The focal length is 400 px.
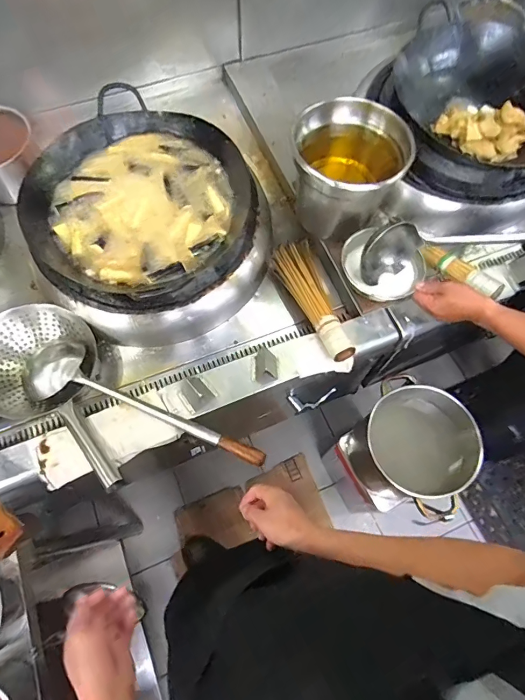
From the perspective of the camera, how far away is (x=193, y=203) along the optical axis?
0.82 metres

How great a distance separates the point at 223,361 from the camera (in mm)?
901

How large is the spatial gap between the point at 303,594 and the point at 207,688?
5.33 inches

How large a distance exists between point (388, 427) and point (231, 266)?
2.122 ft

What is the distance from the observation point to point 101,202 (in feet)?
2.67

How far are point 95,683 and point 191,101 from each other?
4.372 feet

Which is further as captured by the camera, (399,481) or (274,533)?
(399,481)

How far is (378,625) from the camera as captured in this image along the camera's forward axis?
44.7 cm

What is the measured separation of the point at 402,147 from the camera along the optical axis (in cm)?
84.1

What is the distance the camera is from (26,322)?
2.763ft

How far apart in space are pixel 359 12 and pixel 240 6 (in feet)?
1.52

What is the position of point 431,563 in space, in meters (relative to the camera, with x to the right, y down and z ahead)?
(0.189, 0.240, 0.454)

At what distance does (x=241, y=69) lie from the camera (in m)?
1.16

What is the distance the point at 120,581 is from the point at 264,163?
48.68 inches

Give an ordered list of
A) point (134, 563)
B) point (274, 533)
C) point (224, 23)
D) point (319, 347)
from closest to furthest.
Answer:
point (274, 533)
point (319, 347)
point (224, 23)
point (134, 563)

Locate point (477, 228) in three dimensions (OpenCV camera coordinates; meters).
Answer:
(0.549, -0.310, 1.031)

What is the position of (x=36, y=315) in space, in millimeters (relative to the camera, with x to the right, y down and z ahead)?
(-472, -71, 845)

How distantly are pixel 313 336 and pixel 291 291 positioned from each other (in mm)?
115

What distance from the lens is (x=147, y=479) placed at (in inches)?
57.67

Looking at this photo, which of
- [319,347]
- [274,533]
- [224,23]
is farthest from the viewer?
[224,23]

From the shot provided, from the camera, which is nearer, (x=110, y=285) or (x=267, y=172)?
(x=110, y=285)

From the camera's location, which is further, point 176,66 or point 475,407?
point 475,407

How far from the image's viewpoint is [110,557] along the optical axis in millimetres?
1171
